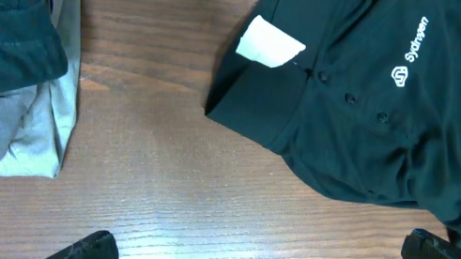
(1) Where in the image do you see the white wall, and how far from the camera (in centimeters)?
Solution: no white wall in view
